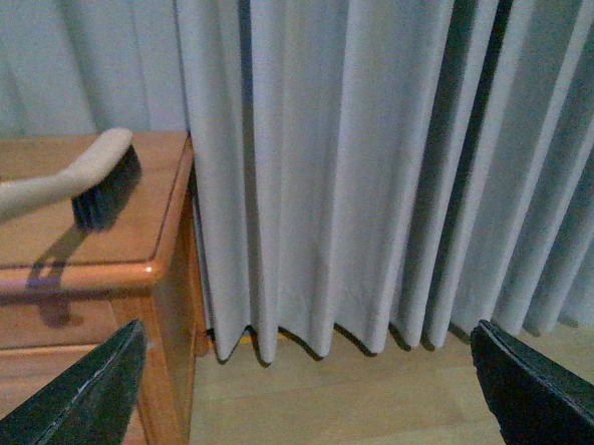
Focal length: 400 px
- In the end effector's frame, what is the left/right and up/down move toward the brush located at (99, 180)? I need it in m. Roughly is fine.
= left by 0.19 and down by 0.08
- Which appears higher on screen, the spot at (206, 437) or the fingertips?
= the fingertips
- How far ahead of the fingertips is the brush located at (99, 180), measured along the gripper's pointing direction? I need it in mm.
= 317
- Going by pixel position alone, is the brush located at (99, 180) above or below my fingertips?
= above
